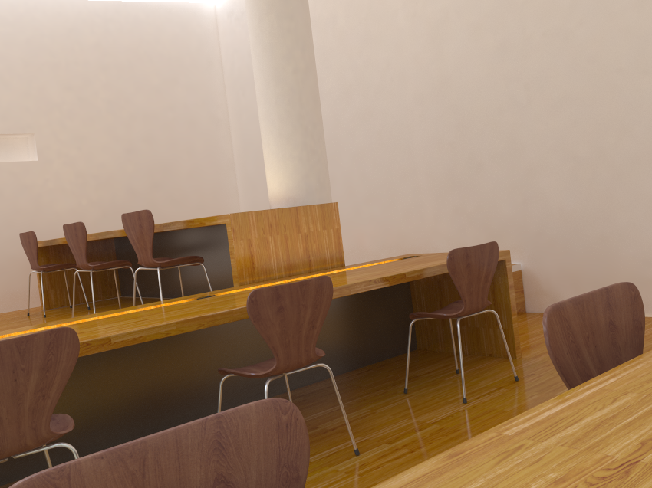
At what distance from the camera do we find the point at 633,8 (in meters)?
4.34

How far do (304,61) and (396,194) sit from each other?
1937mm

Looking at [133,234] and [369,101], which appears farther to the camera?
[369,101]

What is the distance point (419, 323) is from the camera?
4.28 metres

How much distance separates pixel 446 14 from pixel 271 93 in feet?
6.08

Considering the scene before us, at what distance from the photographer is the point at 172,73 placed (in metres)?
7.42

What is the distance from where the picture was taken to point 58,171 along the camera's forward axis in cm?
657

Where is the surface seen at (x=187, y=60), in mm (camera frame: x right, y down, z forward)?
(-1547, -2056, 7554)

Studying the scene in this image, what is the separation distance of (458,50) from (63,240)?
3467 mm

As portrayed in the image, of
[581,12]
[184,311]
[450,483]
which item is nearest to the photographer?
[450,483]

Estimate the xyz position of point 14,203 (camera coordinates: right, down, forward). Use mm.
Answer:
(-2905, -379, 6285)

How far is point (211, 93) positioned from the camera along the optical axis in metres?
7.74

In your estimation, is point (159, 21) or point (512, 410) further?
point (159, 21)

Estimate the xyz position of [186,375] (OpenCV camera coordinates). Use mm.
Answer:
(-667, 631, 3252)

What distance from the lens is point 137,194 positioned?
279 inches

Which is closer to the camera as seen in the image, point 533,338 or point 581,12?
point 533,338

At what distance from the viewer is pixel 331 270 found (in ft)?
12.4

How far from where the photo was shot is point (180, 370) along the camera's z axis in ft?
10.6

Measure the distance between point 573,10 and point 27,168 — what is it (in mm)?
4905

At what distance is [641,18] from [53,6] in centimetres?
527

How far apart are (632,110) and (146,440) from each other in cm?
440

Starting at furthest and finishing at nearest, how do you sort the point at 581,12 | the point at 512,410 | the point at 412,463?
the point at 581,12, the point at 512,410, the point at 412,463

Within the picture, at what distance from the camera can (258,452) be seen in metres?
0.85
